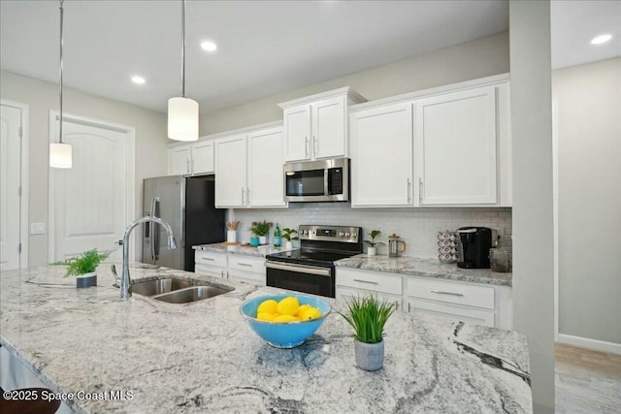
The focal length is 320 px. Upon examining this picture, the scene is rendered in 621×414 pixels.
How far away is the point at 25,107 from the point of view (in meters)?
3.23

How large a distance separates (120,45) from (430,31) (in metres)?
2.51

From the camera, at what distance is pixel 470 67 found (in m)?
2.63

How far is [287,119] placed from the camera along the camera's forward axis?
10.4ft

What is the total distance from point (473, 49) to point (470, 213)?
1.34 m

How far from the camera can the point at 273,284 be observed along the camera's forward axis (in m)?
2.92

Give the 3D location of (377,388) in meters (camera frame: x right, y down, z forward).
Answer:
(0.16, 0.42, 0.74)

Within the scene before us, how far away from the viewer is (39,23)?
2367 millimetres

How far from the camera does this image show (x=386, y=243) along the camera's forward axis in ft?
9.76

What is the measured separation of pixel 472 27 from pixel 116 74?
10.7 feet

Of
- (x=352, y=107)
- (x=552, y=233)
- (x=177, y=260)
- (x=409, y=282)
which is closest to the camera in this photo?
(x=552, y=233)

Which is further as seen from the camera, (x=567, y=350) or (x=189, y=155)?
(x=189, y=155)

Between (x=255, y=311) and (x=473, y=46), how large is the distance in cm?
272

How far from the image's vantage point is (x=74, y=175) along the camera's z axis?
3.63 metres

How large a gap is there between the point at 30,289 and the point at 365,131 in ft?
8.15

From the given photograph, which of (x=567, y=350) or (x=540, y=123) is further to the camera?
(x=567, y=350)

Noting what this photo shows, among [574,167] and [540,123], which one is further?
[574,167]

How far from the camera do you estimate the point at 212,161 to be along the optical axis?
12.9ft

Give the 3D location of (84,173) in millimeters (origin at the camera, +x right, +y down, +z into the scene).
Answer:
(-2637, -397, 3742)

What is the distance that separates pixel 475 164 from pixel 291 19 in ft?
5.51

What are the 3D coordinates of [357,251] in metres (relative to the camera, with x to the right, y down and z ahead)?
(0.45, 0.43, 3.08)

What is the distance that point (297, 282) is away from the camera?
2754 millimetres

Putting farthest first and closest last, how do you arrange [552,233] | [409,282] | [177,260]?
[177,260] > [409,282] > [552,233]
